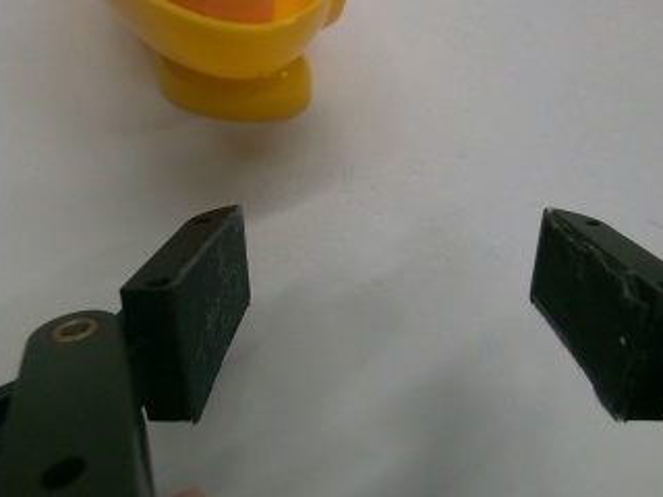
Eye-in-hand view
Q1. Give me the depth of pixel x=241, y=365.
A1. Its depth is about 11.6 cm.

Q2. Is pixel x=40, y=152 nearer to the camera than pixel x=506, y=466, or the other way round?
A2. Pixel x=506, y=466 is nearer the lens.

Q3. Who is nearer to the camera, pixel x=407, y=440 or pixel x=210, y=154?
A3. Looks like pixel x=407, y=440.

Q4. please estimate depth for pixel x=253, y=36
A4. It's roughly 10.3 cm from the lens.

